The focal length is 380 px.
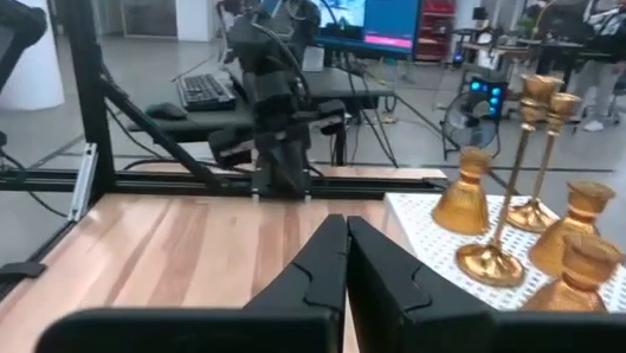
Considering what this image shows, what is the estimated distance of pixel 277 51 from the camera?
0.48 m

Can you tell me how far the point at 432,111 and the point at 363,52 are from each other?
10.466 ft

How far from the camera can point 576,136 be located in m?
3.97

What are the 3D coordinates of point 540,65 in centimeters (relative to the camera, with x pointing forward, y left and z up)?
(395.0, -233.9, 114.1)

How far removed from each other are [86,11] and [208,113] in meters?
0.46

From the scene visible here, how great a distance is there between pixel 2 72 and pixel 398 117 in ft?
12.65

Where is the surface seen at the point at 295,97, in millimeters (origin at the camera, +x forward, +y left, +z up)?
(482, 22, 99)

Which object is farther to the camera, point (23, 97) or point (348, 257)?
point (23, 97)

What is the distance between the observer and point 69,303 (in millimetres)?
485

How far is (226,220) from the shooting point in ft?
2.26

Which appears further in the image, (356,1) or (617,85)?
(617,85)

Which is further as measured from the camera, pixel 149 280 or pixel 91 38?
pixel 91 38

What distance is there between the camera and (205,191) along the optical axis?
0.77 meters

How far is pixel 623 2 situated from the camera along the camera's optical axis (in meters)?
3.78

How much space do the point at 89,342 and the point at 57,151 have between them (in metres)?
3.37

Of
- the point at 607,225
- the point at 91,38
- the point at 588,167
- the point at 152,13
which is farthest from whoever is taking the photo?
the point at 152,13

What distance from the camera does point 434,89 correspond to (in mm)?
4365

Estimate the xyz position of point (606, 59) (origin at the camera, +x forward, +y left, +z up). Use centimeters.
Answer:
(385.5, -295.3, 117.4)

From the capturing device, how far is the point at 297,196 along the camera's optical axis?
0.79 m

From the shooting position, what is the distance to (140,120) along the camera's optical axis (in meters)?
0.71

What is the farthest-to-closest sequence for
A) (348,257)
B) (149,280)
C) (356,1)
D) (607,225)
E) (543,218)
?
(607,225), (356,1), (149,280), (543,218), (348,257)

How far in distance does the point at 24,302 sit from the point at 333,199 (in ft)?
1.71

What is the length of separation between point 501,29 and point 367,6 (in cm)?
379.5
